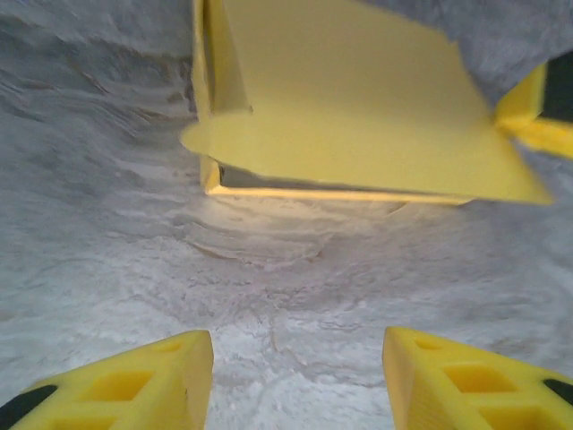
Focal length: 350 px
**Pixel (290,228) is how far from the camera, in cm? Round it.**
Approx. 20cm

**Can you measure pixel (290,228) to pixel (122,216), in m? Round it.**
Approx. 0.09m

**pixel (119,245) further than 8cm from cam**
Yep

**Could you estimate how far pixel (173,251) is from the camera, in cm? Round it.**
Approx. 17cm

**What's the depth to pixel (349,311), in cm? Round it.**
Approx. 20cm

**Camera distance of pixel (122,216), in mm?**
Approx. 166mm

